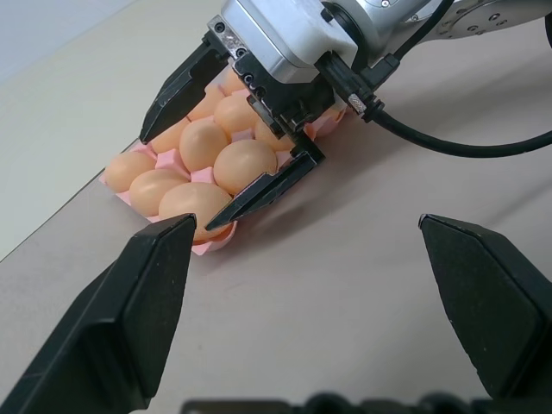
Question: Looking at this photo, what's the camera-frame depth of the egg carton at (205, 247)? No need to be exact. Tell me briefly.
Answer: Approximately 9 in.

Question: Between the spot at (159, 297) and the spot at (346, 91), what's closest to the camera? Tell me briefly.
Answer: Looks like the spot at (159, 297).

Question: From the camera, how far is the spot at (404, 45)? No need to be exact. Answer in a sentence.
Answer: The depth is 8 in.

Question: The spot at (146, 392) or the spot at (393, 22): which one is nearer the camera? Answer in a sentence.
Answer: That's the spot at (146, 392).

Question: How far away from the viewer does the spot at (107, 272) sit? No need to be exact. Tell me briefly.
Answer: Looks like 3 in.

